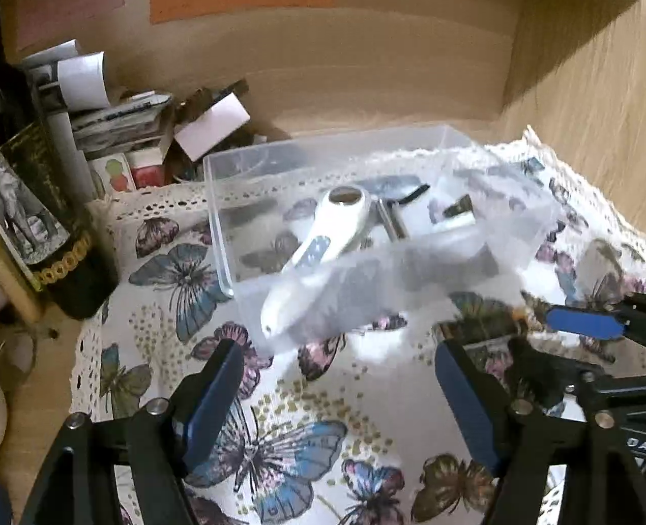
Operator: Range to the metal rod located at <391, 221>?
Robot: 29.0 cm
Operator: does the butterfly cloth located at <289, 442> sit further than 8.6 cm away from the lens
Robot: yes
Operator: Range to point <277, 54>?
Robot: 30.0 cm
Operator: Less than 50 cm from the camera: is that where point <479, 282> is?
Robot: yes
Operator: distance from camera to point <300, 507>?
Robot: 12.4 cm
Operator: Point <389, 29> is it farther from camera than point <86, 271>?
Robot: yes
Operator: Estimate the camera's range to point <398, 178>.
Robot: 35.1 cm
